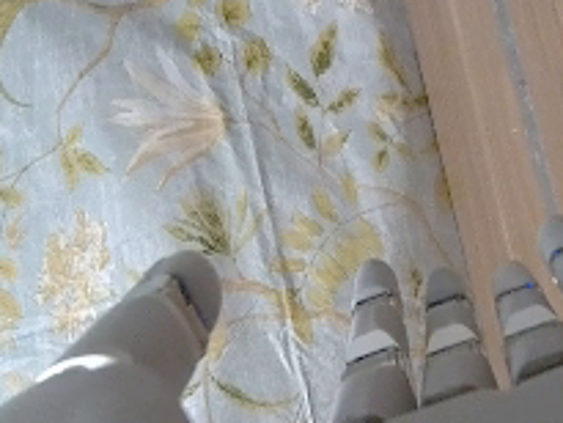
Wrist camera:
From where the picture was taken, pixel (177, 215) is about 54 centimeters away.
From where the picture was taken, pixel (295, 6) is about 58 centimeters away.
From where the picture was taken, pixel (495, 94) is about 34 centimeters away.
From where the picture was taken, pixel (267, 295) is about 51 centimeters away.
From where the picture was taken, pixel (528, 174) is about 30 centimeters away.
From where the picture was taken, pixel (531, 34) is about 26 centimeters away.
